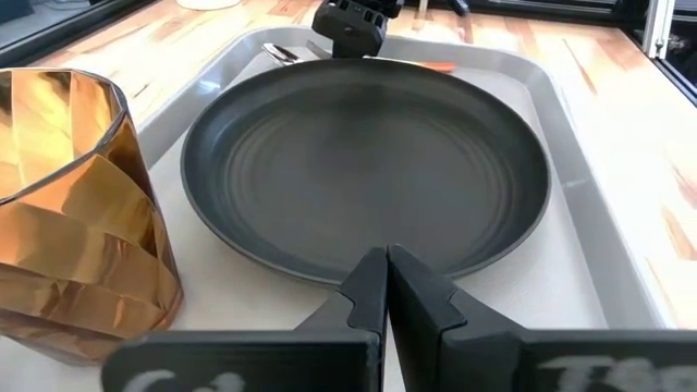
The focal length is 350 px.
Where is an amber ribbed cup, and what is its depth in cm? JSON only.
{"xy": [90, 284], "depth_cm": 13.2}
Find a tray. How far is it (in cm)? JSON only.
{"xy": [564, 283], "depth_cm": 21.4}
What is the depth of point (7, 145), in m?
0.148
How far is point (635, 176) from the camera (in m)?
0.288
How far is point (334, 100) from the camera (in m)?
0.322
